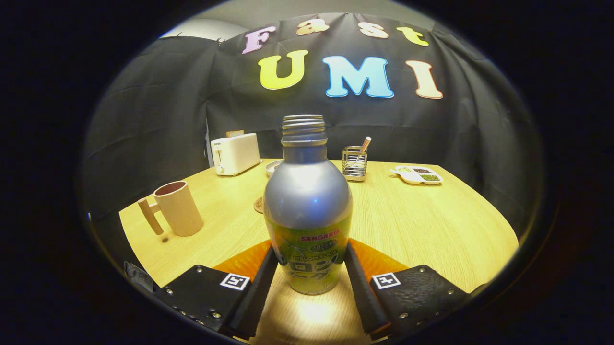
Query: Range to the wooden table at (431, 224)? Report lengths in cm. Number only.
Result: 20.8
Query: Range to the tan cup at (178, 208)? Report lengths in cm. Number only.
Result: 20.1
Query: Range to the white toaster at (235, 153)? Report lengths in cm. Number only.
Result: 56.7
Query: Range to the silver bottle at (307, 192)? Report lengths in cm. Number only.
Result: 8.4
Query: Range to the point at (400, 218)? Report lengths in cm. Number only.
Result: 24.8
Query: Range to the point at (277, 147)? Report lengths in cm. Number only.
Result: 87.8
